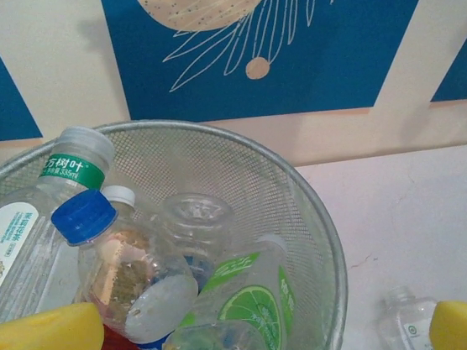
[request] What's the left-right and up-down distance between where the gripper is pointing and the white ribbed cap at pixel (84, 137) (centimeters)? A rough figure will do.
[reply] left: 12 cm, up: 1 cm
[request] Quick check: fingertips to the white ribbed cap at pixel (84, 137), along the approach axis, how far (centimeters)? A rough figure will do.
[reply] roughly 15 cm
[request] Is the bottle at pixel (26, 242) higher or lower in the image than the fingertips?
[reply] higher
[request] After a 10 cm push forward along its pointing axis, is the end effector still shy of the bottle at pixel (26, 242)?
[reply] no
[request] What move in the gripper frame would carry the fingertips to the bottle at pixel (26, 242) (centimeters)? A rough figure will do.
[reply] left: 13 cm, down: 3 cm, forward: 8 cm
